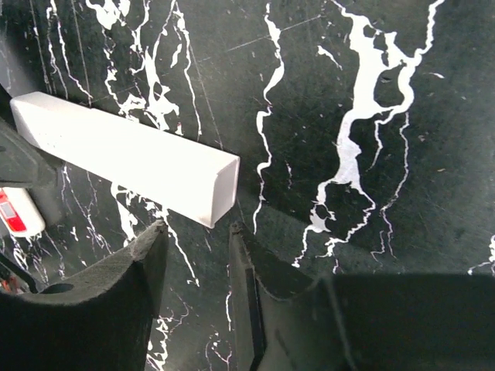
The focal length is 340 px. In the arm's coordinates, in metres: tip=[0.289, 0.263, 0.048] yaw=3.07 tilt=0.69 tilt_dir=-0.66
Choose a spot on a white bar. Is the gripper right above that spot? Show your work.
White bar: pixel (180, 173)
Spot straight below the gripper: (205, 221)
Gap right in the image ≈ -0.013 m
Gap up in the image ≈ 0.022 m
Image right, in the arm's axes = (cos(yaw), sin(yaw)) = (cos(3.07), sin(3.07)) = (-0.997, 0.072)
Image up, in the arm's axes = (-sin(yaw), cos(yaw)) = (-0.072, -0.997)
Move = gap right · image right + gap up · image up = -0.013 · (-0.997, 0.072) + 0.022 · (-0.072, -0.997) = (0.011, -0.023) m
Target = tip + move = (0.289, 0.263) + (0.011, -0.023) = (0.300, 0.240) m
Distance to move = √(0.011² + (-0.023)²) = 0.025 m
Lined up (within 0.02 m)? 0.025 ≥ 0.02, so no
